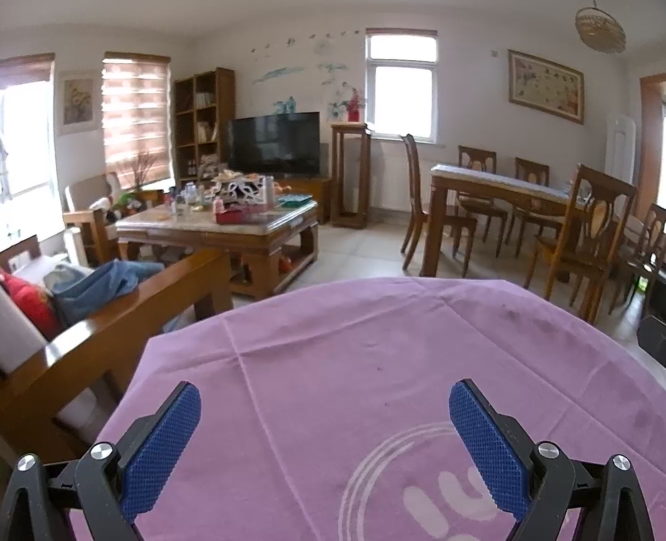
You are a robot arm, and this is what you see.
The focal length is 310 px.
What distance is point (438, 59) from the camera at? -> 2.556m
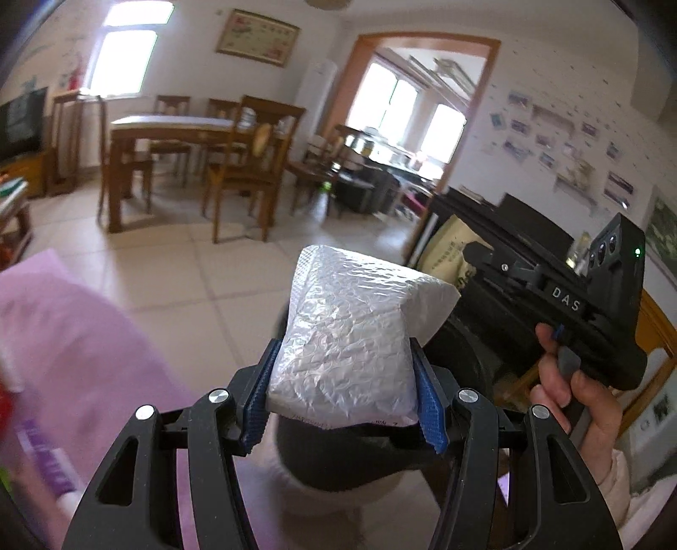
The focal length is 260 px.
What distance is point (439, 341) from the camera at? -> 0.265m
